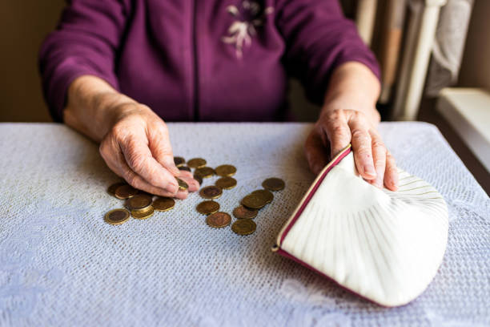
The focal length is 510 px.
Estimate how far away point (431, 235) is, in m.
0.468
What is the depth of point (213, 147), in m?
0.675
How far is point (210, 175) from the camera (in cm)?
61.3
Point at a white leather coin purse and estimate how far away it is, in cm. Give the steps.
Location: (369, 232)
Edge pixels: (292, 215), (443, 252)
Apparent size = sqrt((443 - 292)^2 + (252 - 215)^2) = 155 px
Physical size ≈ 14.0 cm
Depth = focal length * physical size / apparent size = 510 * 14.0 / 155 = 46.1 cm
